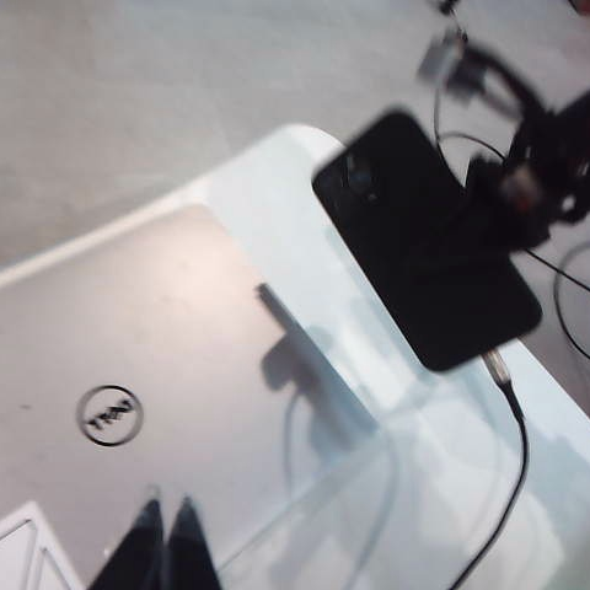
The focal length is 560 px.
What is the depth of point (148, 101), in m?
1.49
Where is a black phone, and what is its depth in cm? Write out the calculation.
Pixel: (389, 191)
Edge pixels: (353, 140), (490, 348)
Size in the image = √((490 - 353)² + (348 - 140)²) = 249 px
Actual size ≈ 15.6 cm
Depth = focal length × actual size / size in the image = 560 × 15.6 / 249 = 35.1 cm
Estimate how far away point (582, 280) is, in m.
1.58
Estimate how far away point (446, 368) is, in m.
0.36
